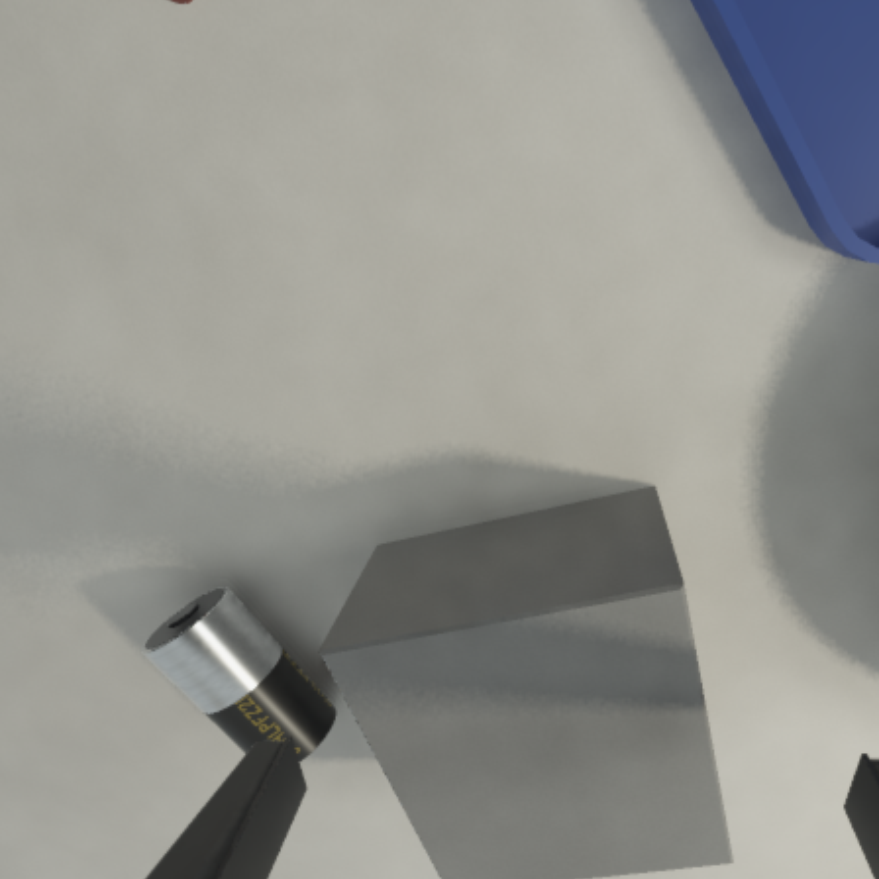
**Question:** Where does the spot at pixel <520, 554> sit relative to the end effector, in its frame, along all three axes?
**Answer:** 0.5in left; 0.7in up; 1.8in forward.

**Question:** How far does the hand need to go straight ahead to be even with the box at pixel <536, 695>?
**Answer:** 0.8in.

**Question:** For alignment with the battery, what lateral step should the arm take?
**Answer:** 3.4in left.

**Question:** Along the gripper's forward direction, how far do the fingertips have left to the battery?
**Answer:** 1.7in.

